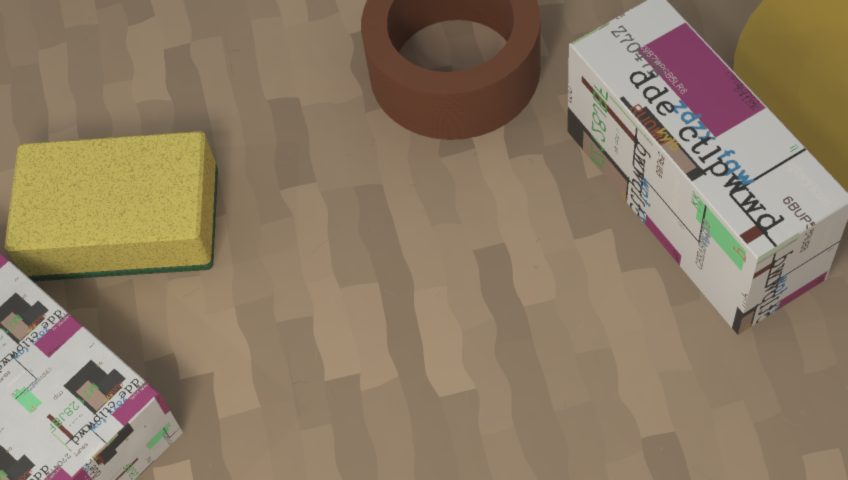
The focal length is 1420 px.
Measured in 3D, the distance from the sponge at (113, 207) to the box at (703, 163) is 33.0 centimeters.
Measured from the camera, the sponge at (113, 207) is 81.0 centimeters away.
The box at (703, 163) sits 73.9 centimeters from the camera.
From the viewpoint of this photo, the spot at (811, 3) is 87.6 centimeters away.
The distance from the camera to the spot at (312, 187) comes out to 85.4 centimeters.
Measured from the camera, the spot at (699, 27) is 89.1 centimeters away.
The camera sees the spot at (677, 144) at a depth of 74.6 centimeters.
The direct distance between the spot at (224, 50) and the spot at (699, 27) works out to 30.1 centimeters.
